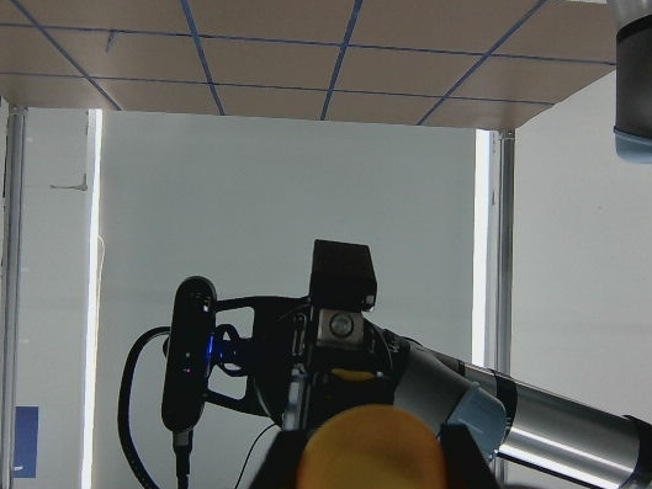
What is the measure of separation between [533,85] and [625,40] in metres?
0.518

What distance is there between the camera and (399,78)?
1.089 metres

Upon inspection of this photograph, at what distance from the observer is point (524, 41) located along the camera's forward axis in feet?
2.966

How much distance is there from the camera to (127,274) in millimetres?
2467

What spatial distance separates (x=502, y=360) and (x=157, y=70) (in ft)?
3.390

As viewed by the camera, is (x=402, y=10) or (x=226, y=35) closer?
(x=402, y=10)

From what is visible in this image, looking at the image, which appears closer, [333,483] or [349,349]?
[333,483]

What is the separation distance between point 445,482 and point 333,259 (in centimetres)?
14.2

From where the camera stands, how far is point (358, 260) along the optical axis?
276 mm

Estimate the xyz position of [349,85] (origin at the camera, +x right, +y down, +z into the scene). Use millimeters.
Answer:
(46, -314, 1138)

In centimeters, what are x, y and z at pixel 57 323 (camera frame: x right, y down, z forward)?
(-114.4, 33.6, 243.6)

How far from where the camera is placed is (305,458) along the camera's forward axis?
13.9cm

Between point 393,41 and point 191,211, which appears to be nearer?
point 393,41

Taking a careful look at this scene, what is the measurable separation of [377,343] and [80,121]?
8.115 ft

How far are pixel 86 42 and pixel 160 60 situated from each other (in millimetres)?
128

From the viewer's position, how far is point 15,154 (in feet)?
4.303

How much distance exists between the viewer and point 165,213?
8.149ft

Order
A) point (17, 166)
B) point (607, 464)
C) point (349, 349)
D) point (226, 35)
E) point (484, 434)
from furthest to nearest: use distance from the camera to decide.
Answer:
1. point (17, 166)
2. point (226, 35)
3. point (607, 464)
4. point (484, 434)
5. point (349, 349)

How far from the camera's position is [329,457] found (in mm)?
137

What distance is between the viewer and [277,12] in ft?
2.712

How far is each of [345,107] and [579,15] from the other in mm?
580

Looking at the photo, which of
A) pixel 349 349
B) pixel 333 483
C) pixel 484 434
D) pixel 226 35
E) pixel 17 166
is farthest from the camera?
pixel 17 166

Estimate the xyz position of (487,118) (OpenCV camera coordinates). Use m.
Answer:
(0.382, -0.298, 1.363)
